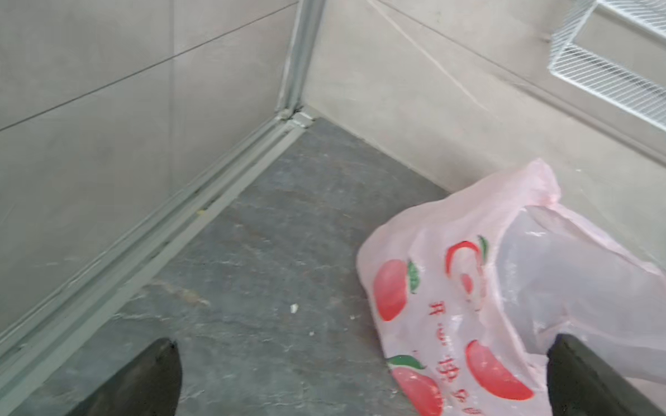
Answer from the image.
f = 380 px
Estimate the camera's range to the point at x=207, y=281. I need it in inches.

18 inches

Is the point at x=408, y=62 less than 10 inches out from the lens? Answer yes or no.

no

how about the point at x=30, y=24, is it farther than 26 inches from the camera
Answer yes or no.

no

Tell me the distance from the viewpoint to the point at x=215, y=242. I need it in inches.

19 inches

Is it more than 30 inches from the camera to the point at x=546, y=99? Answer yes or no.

no

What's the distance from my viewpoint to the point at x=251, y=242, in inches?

20 inches

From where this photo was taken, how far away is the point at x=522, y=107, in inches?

21 inches

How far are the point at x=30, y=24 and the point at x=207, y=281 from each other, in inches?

11 inches

